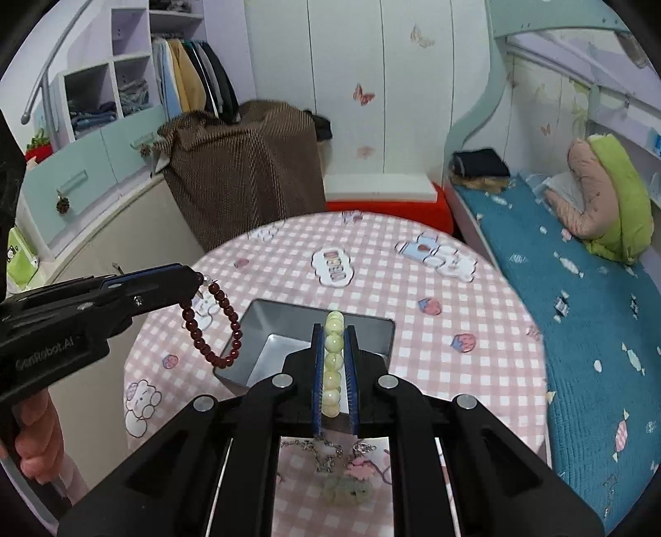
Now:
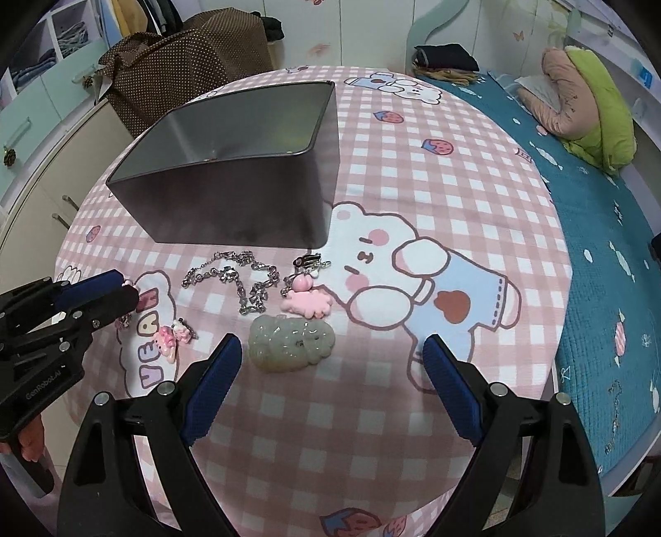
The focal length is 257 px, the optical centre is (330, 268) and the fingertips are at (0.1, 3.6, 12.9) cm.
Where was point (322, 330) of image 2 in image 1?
[367, 487]
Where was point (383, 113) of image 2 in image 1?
[425, 301]
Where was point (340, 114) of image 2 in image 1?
[391, 302]
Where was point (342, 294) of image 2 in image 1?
[381, 467]
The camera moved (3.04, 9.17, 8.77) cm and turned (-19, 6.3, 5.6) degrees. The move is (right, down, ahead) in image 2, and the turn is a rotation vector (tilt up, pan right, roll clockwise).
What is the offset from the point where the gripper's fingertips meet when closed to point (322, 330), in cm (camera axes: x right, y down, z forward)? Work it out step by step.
Same point in image 1: (367, 487)
Lens distortion: too large to triangulate
Depth ≈ 12.8 cm
Right of the camera = (x − centre x) × depth / focal length = (322 − 330) × 12.8 / 257 = -0.4 cm
Down from the camera = (y − centre y) × depth / focal length = (330 − 268) × 12.8 / 257 = 3.1 cm
From the fingertips = (right, down, depth) − fingertips = (-0.4, 3.1, 12.8) − (0.1, 3.6, 12.9) = (-0.5, -0.5, -0.1) cm
Would closing now pinch that exact spot? yes
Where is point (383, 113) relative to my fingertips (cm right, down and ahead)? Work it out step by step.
Same point in image 1: (425, 301)
Lens distortion: too large to triangulate
Depth ≈ 23.4 cm
Right of the camera ≈ 5.6 cm
Down from the camera ≈ -16.5 cm
From the fingertips = (right, down, depth) − fingertips = (5.6, -16.5, 23.4) − (0.1, 3.6, 12.9) = (5.5, -20.1, 10.5) cm
Would closing now pinch that exact spot? no
